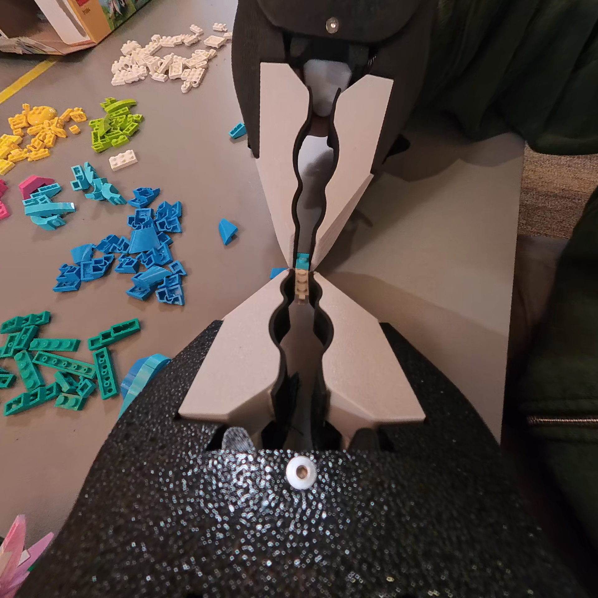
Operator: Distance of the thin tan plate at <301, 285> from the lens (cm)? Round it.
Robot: About 14 centimeters
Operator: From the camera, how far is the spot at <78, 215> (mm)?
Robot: About 220 millimeters
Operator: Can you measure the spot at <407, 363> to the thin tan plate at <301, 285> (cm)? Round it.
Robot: About 7 centimeters
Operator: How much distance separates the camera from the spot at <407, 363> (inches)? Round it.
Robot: About 3 inches
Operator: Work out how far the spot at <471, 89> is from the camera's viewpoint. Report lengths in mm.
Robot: About 185 millimeters
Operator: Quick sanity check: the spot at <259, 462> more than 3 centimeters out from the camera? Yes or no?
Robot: Yes
